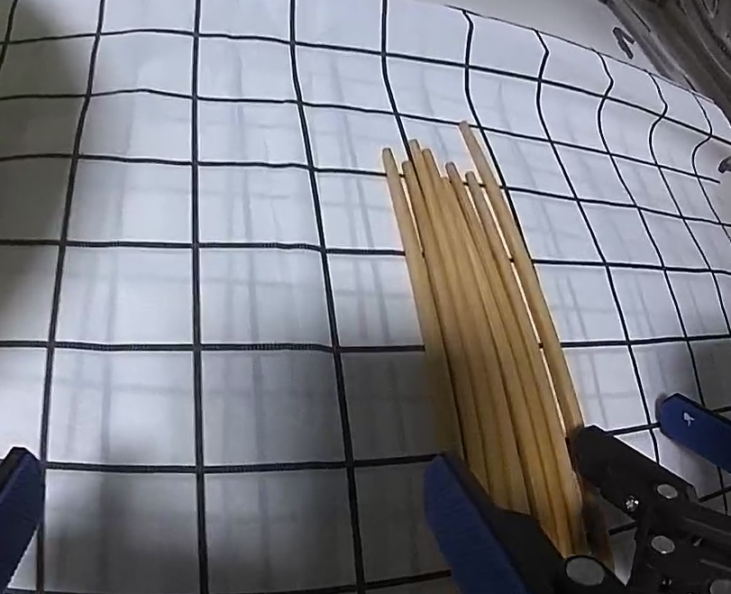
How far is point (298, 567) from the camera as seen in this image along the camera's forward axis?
148 millimetres

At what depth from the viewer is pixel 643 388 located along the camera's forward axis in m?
0.226

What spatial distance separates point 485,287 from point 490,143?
3.55 inches

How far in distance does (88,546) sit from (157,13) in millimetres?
231

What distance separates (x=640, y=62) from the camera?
0.405 m

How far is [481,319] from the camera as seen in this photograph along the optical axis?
0.208 metres

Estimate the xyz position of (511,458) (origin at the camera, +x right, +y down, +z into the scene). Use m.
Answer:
(0.053, 0.055, 0.184)

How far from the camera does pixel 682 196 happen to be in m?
0.314

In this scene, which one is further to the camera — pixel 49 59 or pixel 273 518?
pixel 49 59

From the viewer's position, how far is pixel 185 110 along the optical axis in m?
0.216

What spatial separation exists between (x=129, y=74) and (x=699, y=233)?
32.9cm

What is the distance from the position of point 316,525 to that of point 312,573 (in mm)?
15

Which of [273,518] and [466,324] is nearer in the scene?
[273,518]

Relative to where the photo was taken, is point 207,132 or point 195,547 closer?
point 195,547

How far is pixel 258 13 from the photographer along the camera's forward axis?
0.795ft

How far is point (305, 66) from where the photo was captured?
0.816 ft

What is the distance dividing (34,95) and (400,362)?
188 mm

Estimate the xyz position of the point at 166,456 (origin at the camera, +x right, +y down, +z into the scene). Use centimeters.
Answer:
(-5.7, 4.8, 15.0)

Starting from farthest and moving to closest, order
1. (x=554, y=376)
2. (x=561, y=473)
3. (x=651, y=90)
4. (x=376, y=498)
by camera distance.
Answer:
(x=651, y=90)
(x=554, y=376)
(x=561, y=473)
(x=376, y=498)

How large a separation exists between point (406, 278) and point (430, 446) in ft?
0.209

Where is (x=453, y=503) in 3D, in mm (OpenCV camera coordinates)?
(19, 41, 105)

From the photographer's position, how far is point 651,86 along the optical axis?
11.99 inches

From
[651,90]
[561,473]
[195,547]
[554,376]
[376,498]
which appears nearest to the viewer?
[195,547]
